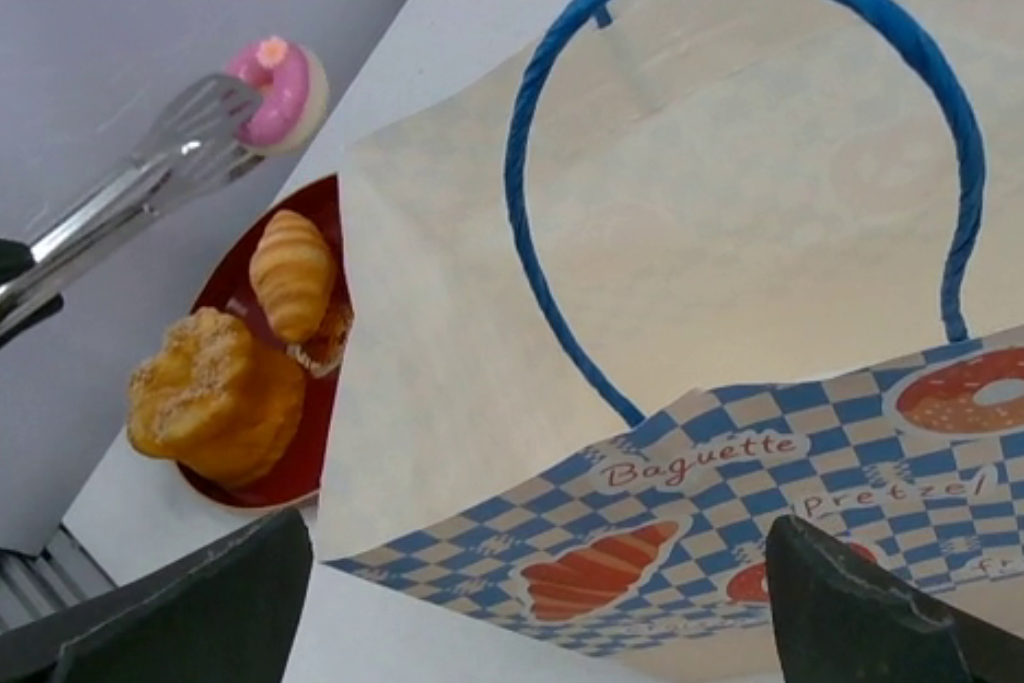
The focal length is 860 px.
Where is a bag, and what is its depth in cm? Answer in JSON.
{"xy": [738, 182], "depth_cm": 32.6}
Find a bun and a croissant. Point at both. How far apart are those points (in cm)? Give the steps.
Bun: at (217, 397), depth ≈ 60.3 cm
Croissant: at (292, 265), depth ≈ 68.0 cm
Gap in the image plane ≈ 11.2 cm
Depth gap = 68.0 - 60.3 = 7.7 cm
Straight-line distance = √(gap in the image plane² + depth gap²) = √(11.2² + 7.7²) = 13.6 cm
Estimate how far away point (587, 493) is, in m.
0.216
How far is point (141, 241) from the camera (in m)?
0.773
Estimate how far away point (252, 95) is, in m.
0.484
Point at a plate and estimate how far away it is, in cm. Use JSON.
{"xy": [292, 484], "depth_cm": 64.2}
